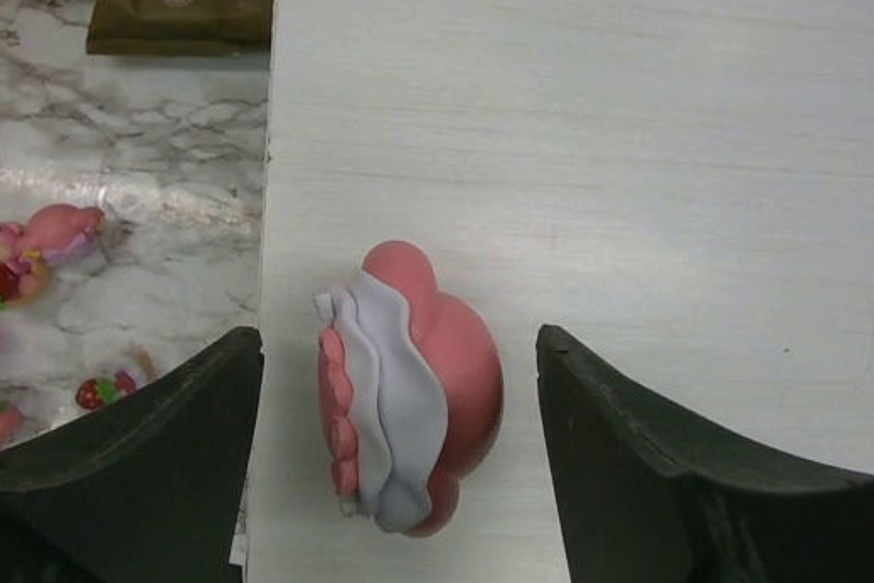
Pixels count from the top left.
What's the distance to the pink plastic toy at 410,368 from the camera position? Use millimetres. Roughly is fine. Approximately 118 mm
